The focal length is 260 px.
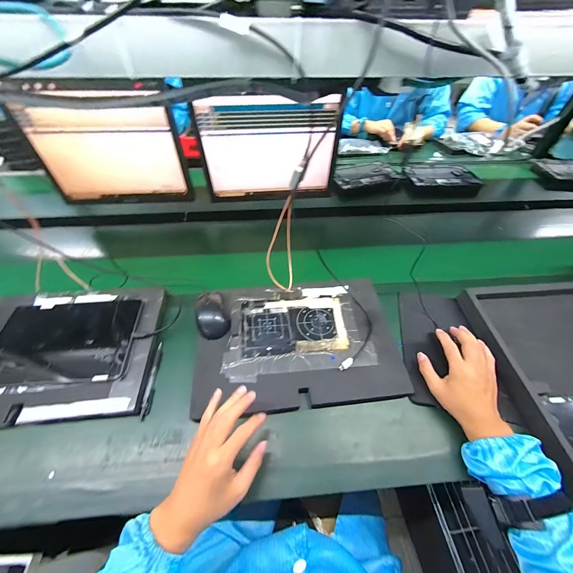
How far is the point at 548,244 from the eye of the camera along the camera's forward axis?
0.729 meters

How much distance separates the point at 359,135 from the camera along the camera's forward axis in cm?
127.0

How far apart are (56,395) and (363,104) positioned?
150.8 centimetres

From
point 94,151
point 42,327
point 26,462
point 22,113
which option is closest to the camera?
point 26,462

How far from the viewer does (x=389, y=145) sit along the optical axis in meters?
1.115

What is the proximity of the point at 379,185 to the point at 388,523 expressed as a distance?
1.068m

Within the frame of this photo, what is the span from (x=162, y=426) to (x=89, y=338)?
221 mm

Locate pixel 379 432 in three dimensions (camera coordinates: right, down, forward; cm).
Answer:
(15.8, 24.7, 43.8)

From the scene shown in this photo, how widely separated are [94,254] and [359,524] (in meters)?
0.915

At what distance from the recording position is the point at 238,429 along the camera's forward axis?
0.350 meters

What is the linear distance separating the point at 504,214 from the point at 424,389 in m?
1.135

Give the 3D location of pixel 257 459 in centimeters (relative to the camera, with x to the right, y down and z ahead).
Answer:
(-4.0, 23.9, 35.7)

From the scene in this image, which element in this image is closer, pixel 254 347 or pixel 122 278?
pixel 254 347

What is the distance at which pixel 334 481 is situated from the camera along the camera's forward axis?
16.01 inches

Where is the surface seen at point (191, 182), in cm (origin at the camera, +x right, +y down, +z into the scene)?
(-27.9, -30.7, 76.1)

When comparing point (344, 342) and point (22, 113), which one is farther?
point (22, 113)

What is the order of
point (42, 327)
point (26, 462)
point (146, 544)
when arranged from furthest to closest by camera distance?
point (42, 327) → point (26, 462) → point (146, 544)

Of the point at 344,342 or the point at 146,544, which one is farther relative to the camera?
the point at 344,342

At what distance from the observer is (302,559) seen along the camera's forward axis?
0.363m

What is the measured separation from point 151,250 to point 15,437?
60.8cm

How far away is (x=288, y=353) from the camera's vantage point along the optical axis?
1.613 feet

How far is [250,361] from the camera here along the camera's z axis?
1.576 ft

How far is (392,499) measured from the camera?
30.71 inches
